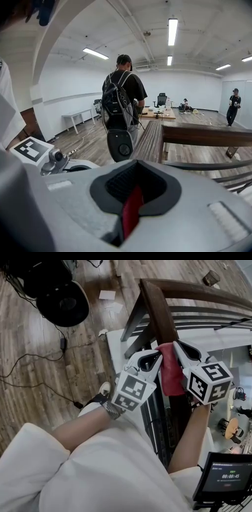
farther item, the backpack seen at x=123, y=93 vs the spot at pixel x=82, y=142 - The spot at pixel x=82, y=142
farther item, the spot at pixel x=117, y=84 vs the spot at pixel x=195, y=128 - The spot at pixel x=117, y=84
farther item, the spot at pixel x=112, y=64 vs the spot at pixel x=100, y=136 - The spot at pixel x=112, y=64
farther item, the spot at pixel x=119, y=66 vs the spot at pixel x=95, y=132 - The spot at pixel x=95, y=132
